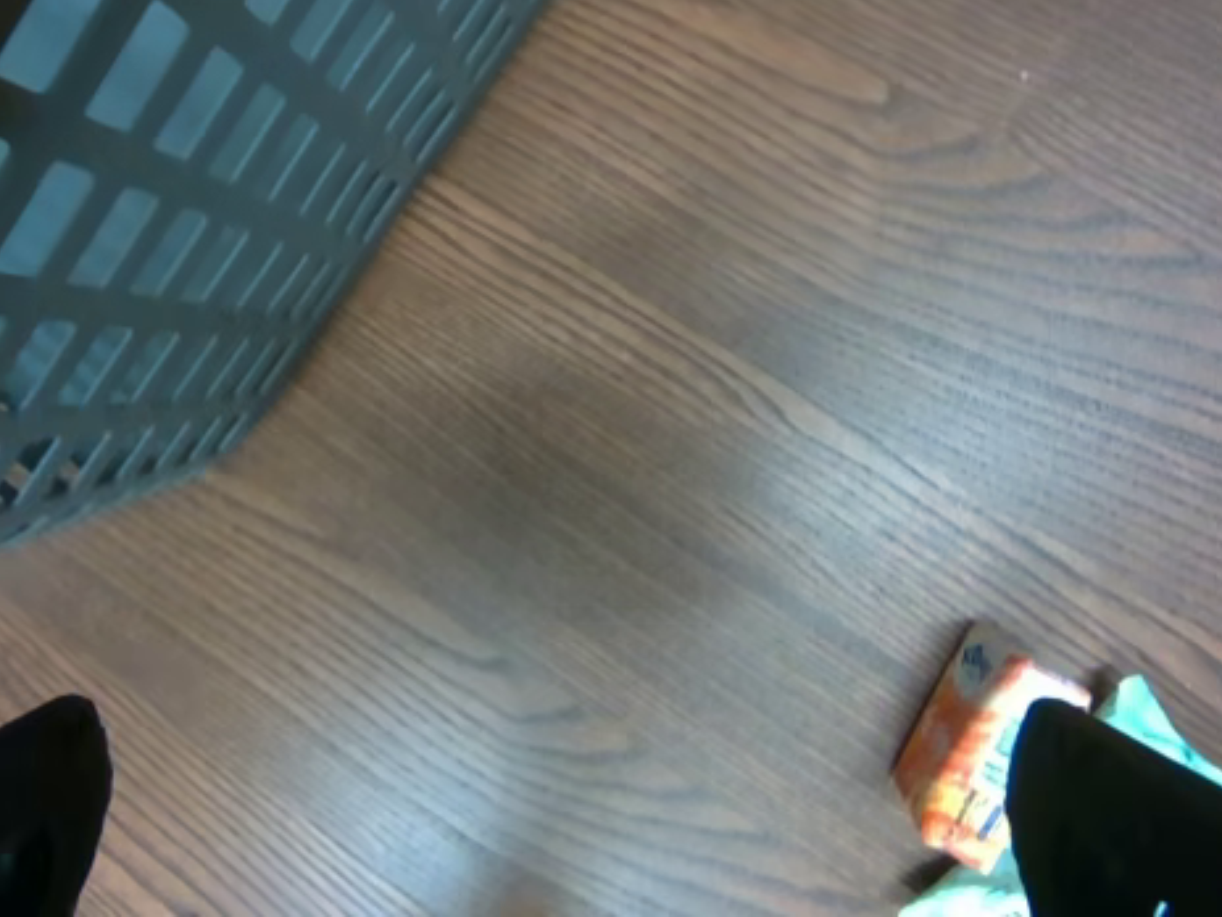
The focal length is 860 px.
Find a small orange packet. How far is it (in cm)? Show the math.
Location: (954, 757)
Endpoints: (928, 844), (1032, 661)
Size in pixels = sqrt((1032 - 928)^2 + (844 - 661)^2) = 210 px
True size ≈ 7.4 cm
Depth = focal length * true size / size in pixels = 860 * 7.4 / 210 = 30.3 cm
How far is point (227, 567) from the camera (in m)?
0.399
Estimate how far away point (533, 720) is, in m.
0.376
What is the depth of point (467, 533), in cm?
37.8
